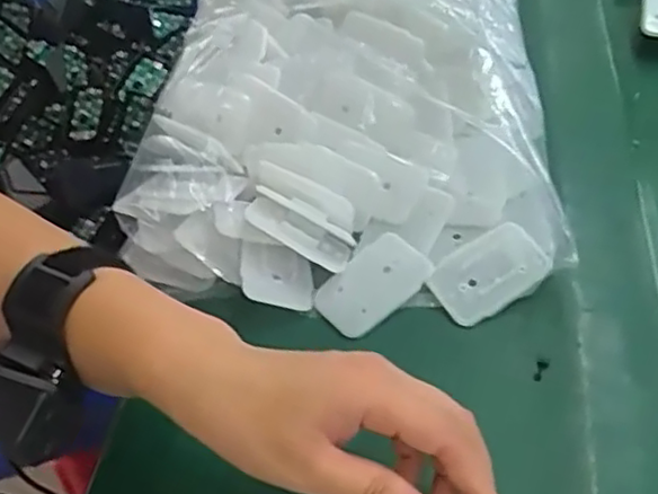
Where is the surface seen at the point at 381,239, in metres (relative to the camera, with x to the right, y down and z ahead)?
(0.033, -0.005, 0.438)

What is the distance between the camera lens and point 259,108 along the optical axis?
18.85 inches

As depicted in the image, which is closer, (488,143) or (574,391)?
(574,391)

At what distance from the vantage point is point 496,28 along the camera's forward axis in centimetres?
50.6

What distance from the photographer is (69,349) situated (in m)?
0.316

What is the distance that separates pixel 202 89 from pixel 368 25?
0.425ft

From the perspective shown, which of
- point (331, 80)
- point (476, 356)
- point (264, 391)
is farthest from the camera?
point (331, 80)

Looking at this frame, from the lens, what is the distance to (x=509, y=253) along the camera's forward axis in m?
0.419

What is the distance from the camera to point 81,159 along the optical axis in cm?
71.1

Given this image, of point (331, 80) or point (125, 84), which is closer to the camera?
point (331, 80)

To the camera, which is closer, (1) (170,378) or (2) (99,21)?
(1) (170,378)

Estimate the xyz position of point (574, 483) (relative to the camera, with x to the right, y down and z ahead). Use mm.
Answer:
(117, 112, 335)

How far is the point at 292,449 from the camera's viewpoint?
27.3 cm

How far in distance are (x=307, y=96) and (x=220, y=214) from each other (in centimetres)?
11.3

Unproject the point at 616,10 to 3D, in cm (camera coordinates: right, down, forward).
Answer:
(25.7, -21.0, 61.9)

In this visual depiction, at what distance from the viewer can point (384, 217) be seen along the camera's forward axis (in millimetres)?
455

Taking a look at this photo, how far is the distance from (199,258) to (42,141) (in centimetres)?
39.7

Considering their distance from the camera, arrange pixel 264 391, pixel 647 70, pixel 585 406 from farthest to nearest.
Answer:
pixel 647 70 > pixel 585 406 > pixel 264 391

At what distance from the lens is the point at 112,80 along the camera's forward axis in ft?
2.624

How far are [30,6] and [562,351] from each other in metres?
0.734

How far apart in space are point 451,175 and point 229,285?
15.7cm

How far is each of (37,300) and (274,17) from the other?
0.997ft

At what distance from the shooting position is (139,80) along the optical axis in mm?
774
